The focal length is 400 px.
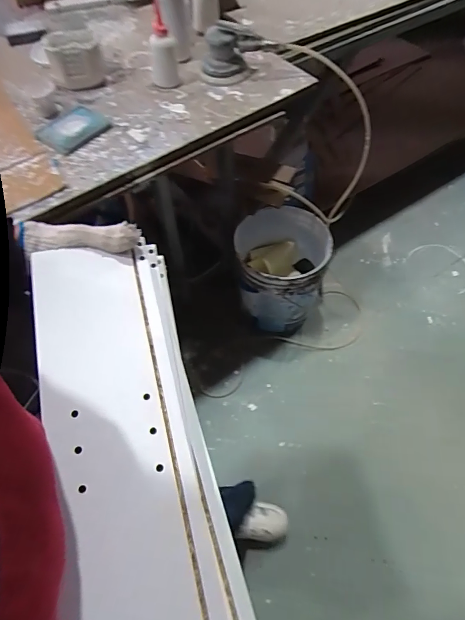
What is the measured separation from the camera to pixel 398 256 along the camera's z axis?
5.233ft

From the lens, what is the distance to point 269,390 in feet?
4.33

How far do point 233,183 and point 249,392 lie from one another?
25.94 inches

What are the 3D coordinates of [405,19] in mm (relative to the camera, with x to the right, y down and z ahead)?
(470, -788, 1078)

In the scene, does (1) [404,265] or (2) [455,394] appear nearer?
(2) [455,394]

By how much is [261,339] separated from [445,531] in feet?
2.57

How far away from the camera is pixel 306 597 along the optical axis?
1030mm

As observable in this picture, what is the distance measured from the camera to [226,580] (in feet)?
1.10

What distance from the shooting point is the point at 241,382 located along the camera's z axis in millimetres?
1325

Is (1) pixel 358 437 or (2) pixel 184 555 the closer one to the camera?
(2) pixel 184 555

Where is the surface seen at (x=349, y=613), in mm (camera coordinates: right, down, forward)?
(300, 778, 1020)

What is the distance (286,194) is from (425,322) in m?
0.73

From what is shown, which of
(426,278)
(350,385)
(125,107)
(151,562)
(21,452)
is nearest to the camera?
(21,452)

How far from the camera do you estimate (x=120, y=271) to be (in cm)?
43.2

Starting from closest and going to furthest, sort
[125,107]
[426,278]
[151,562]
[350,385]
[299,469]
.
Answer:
[151,562] → [125,107] → [299,469] → [350,385] → [426,278]

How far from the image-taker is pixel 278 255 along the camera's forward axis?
138.6 centimetres

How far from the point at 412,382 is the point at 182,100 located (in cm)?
112.6

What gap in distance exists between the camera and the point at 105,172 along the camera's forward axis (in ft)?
2.37

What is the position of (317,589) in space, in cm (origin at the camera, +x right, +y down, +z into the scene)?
(22.2, 73.1, 104.2)

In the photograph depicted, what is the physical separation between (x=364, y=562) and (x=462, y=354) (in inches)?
30.25

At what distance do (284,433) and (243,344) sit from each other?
1.068 feet

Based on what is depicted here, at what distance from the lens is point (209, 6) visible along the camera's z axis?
0.93 metres

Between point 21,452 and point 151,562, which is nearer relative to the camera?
point 21,452
